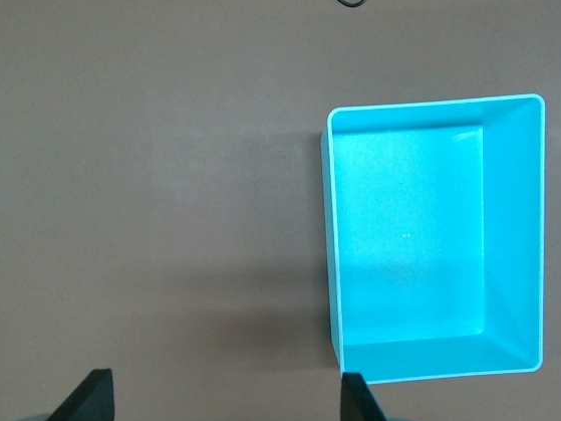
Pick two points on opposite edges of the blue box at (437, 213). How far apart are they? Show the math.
Real span ≈ 32.0 cm
Opposite edges: (431, 102), (446, 377)
Apparent span = √((446 − 431)² + (377 − 102)²) = 275 px
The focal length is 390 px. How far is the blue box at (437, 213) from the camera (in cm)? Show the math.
Depth = focal length × real span ÷ apparent span = 390 × 32.0 ÷ 275 = 45.4 cm
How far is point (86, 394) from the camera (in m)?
0.128
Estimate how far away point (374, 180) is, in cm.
53.0
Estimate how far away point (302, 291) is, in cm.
54.8
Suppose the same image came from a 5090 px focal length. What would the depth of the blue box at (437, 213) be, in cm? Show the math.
Depth = focal length × real span ÷ apparent span = 5090 × 32.0 ÷ 275 = 592.3 cm
